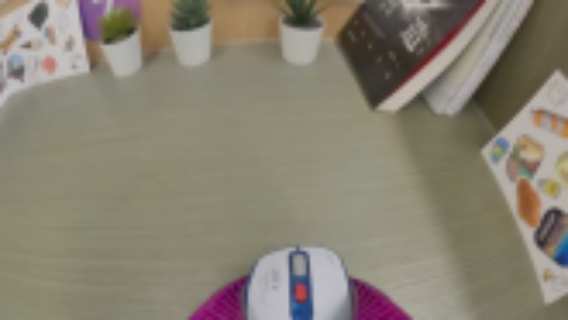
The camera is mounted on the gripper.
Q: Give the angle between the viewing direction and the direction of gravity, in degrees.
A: 39
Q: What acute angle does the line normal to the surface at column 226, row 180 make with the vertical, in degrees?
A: 0
